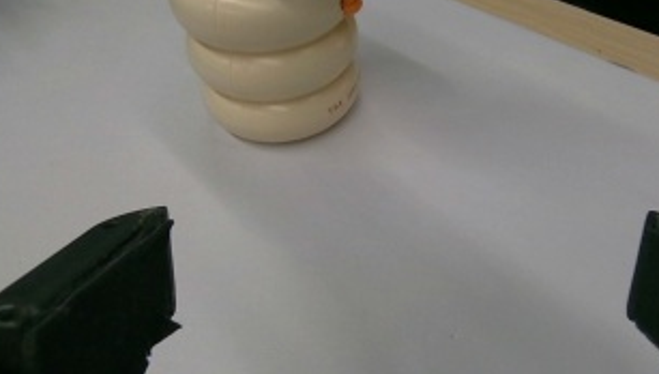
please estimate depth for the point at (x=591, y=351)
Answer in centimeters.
approx. 19.3cm
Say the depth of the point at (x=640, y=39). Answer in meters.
approx. 0.378m
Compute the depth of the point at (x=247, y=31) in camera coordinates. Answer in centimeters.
approx. 23.6cm
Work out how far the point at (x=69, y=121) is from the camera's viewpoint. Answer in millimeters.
approx. 331mm
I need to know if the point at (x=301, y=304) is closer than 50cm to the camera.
yes
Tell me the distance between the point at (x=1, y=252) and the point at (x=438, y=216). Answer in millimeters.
approx. 238mm
